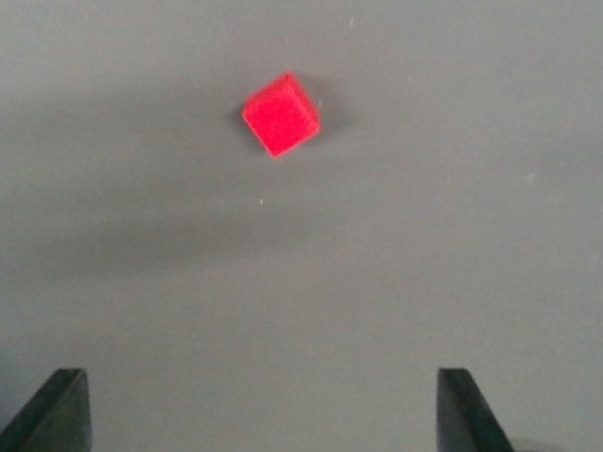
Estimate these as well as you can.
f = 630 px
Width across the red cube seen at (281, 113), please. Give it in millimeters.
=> A gripper closing on the red cube seen at (281, 113) needs an opening of about 41 mm.
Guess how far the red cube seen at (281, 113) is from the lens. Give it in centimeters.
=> The red cube seen at (281, 113) lies at roughly 39 cm from the camera.
